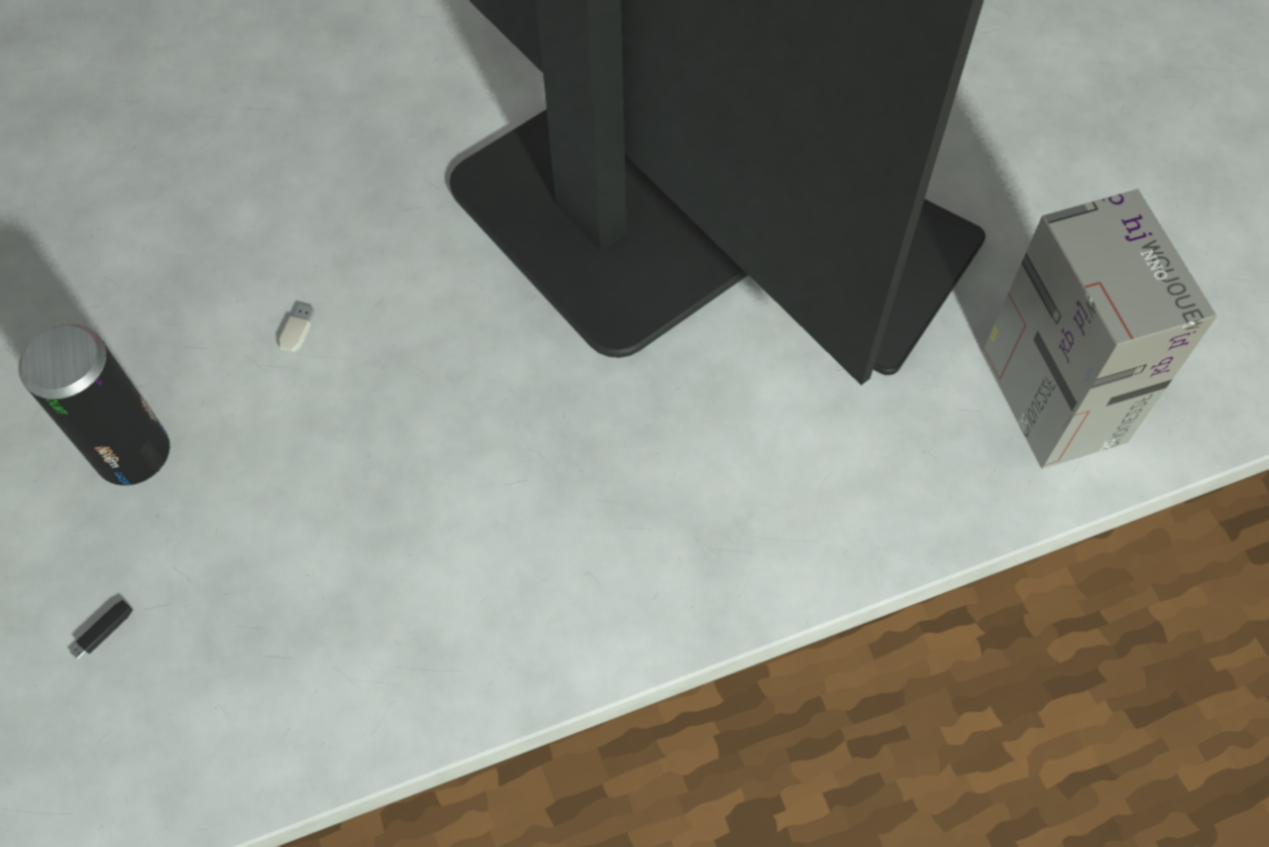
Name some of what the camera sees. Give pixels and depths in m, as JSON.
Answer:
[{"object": "plug", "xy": [101, 629], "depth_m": 0.866}, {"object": "USB stick", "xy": [296, 328], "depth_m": 0.973}]

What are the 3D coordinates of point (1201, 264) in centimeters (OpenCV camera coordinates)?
(42.7, -12.0, 100.1)

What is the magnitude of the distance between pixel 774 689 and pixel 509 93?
0.932 meters

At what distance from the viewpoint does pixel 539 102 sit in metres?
1.080

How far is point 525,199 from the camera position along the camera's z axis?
40.24 inches

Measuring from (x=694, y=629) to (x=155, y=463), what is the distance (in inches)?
15.21

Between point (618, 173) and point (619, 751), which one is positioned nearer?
point (618, 173)

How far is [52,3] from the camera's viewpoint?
1135 mm

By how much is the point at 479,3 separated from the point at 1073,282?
47.5 cm

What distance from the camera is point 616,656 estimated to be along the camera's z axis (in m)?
0.863

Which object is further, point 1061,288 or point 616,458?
point 616,458

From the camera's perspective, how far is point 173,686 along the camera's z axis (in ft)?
2.809

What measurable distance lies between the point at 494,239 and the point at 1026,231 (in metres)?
0.406

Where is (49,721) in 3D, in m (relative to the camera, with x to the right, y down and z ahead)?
(-0.372, 0.190, 0.846)

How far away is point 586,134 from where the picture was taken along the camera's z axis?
2.924ft

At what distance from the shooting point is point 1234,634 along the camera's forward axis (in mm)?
1756

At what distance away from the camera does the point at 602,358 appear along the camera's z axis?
3.174 ft

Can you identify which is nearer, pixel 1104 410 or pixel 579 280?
pixel 1104 410
